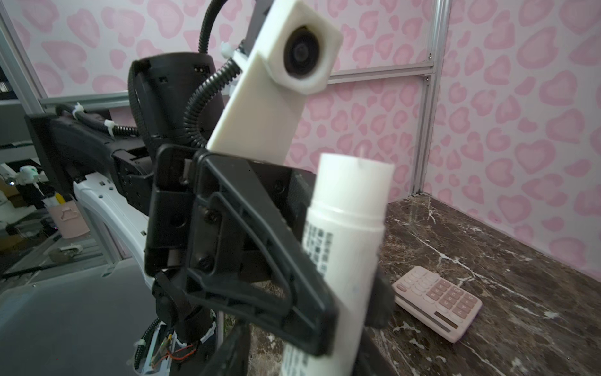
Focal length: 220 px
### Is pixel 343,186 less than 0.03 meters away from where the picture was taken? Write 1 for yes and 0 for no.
0

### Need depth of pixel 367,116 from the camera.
About 0.708 meters.

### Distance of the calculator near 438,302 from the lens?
About 0.387 meters.

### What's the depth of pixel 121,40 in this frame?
About 0.467 meters.

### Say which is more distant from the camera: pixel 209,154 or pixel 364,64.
Pixel 364,64.

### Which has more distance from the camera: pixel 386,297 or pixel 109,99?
Pixel 109,99.

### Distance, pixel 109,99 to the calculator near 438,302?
About 0.778 meters.

